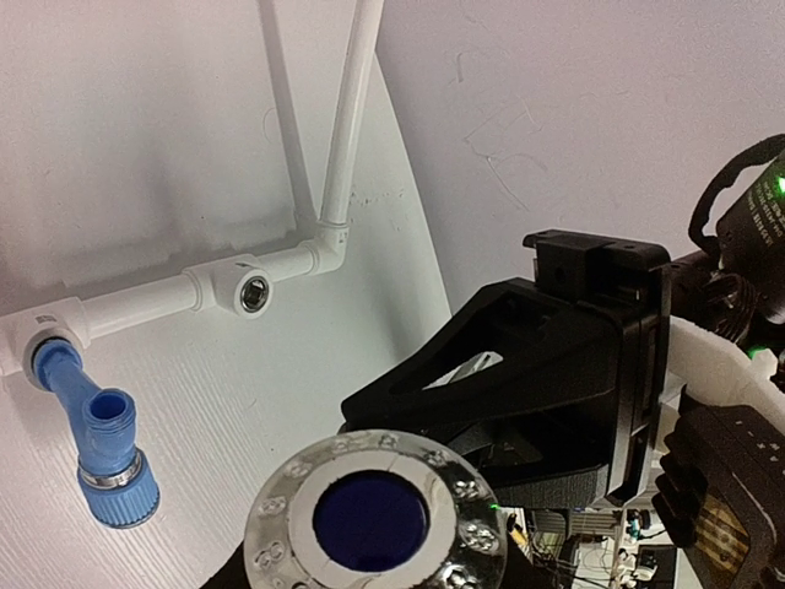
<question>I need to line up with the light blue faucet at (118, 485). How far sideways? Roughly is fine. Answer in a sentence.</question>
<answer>In the left-right direction, the light blue faucet at (118, 485) is displaced from the claw by 0.11 m left.</answer>
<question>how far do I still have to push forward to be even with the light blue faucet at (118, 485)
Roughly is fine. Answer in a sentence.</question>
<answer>In the gripper's forward direction, the gap from the tips to the light blue faucet at (118, 485) measures 0.03 m.</answer>
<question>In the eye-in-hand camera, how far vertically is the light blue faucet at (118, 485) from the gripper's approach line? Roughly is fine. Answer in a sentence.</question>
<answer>In the end effector frame, the vertical misalignment between the approach axis and the light blue faucet at (118, 485) is 0.05 m down.</answer>
